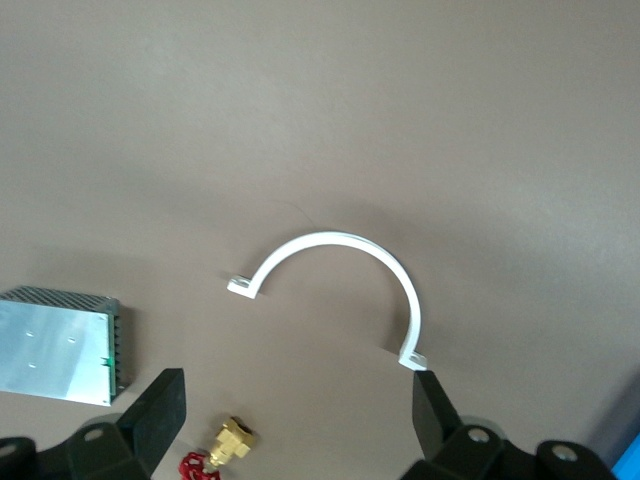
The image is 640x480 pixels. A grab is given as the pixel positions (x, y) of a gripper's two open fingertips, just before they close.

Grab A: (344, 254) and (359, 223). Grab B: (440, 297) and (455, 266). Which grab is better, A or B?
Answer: A

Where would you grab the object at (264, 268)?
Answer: [[358, 257], [371, 228]]

